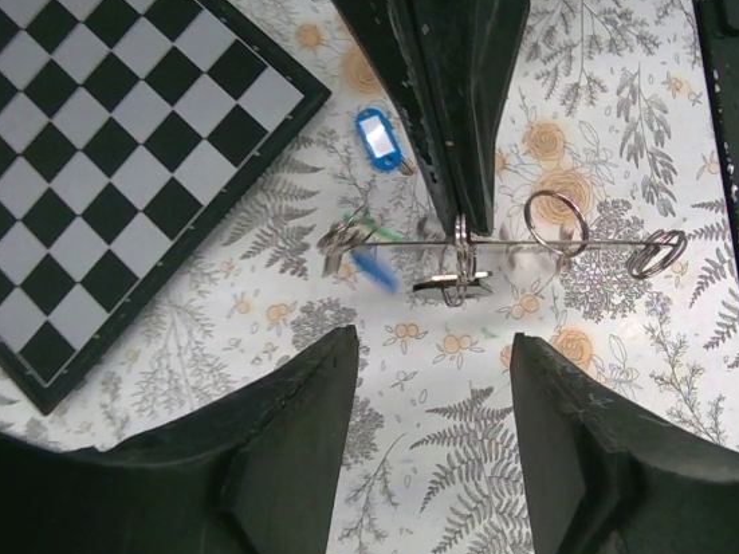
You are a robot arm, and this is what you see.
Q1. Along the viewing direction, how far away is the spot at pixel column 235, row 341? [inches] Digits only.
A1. 17.3

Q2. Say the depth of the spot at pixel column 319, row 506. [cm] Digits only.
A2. 11.6

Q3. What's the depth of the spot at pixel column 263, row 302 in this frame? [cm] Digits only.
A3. 43.7

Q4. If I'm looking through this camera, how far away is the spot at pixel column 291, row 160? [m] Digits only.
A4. 0.442

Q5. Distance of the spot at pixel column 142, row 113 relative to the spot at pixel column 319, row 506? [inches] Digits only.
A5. 16.0

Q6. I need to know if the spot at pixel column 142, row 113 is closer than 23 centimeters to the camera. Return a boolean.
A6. False

